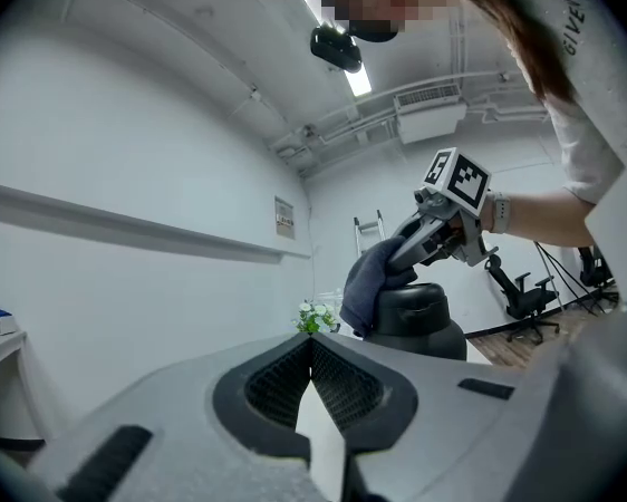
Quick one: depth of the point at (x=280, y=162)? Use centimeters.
252.0 centimeters
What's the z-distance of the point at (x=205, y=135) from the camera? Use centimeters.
133.3 centimeters
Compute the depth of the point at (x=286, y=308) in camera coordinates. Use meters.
2.112 meters
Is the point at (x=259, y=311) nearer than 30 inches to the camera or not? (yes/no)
no
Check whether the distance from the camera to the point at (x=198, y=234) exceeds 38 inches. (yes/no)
yes
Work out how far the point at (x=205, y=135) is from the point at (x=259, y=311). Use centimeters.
195.6 centimeters
